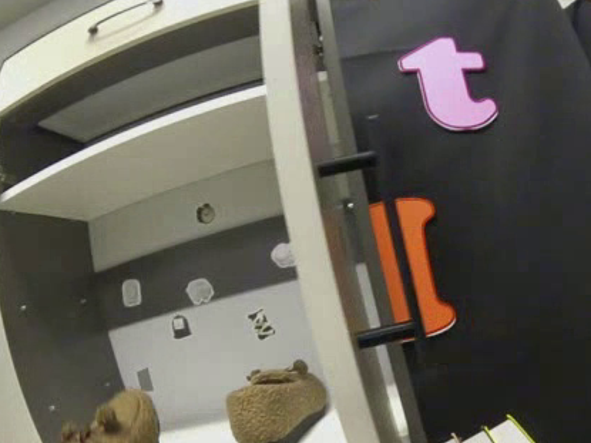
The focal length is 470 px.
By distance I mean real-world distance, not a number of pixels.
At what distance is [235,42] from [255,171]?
0.917ft

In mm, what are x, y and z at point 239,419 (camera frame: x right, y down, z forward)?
(-79, 256, 498)

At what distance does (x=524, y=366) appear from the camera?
83.3 cm

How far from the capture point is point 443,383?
86.0cm

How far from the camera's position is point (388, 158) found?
998 millimetres

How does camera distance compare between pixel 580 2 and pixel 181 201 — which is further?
pixel 580 2

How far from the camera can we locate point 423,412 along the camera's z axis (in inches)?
33.66

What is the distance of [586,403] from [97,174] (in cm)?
110.7

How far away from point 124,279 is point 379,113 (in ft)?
2.205

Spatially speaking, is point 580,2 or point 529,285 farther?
point 580,2

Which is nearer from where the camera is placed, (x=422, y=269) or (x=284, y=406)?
(x=284, y=406)

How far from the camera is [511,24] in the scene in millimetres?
1094

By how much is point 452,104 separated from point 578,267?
1.702ft

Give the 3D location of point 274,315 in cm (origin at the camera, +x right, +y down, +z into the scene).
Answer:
(-4.0, 18.4, 79.8)

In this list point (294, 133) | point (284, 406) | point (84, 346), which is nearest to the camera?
point (294, 133)

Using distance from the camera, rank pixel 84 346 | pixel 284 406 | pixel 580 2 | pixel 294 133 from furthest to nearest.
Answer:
pixel 580 2, pixel 84 346, pixel 284 406, pixel 294 133

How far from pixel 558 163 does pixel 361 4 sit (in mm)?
743

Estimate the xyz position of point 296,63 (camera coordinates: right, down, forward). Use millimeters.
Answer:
(-6, -104, 253)

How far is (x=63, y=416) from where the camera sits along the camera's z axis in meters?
0.629

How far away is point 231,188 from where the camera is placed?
86.0cm

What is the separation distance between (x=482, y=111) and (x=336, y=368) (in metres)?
0.965

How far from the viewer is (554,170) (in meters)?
0.929

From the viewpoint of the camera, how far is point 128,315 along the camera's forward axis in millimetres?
853
